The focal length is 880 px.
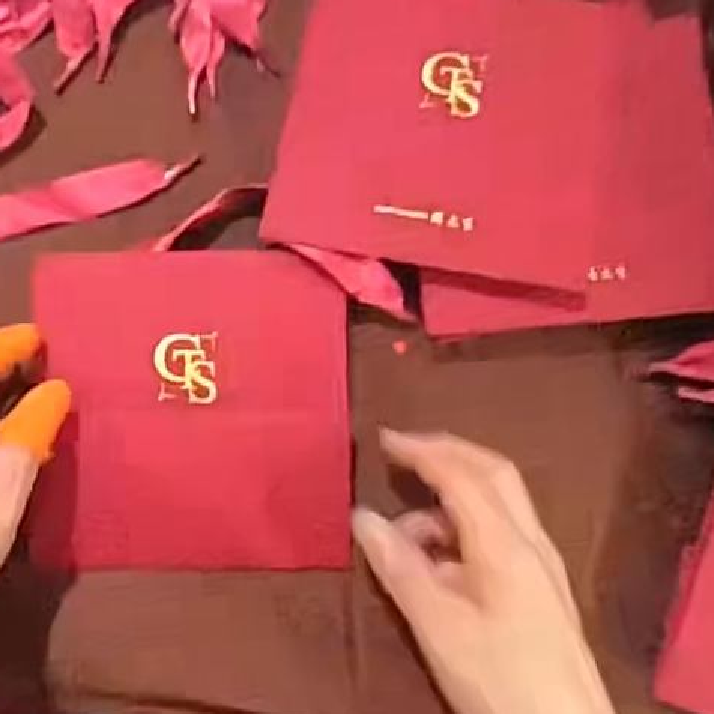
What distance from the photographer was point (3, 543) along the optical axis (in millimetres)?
310

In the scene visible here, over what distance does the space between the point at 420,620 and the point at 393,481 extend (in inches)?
3.29

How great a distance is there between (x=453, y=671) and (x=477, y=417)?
0.127 meters

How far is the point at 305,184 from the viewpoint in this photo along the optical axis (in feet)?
1.296

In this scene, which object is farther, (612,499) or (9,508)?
(612,499)

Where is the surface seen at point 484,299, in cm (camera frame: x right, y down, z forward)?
(5.5, -2.4, 40.0)

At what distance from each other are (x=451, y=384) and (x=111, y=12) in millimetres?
235

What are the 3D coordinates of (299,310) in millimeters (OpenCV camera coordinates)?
(-26, -20, 396)

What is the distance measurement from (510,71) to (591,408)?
15.5 centimetres

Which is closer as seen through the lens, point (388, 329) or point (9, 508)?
point (9, 508)

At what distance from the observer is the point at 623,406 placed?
407mm

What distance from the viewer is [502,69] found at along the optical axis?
416mm

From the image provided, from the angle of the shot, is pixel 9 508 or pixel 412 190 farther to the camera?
pixel 412 190

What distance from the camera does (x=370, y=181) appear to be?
1.314ft

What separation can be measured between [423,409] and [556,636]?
12.3 centimetres

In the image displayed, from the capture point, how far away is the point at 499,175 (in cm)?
40.7

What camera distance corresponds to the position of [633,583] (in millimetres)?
406

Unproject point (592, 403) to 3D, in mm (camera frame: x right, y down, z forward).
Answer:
(104, 22, 407)

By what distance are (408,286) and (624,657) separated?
0.187 m

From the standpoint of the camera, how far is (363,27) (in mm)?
412

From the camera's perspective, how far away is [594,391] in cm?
40.6
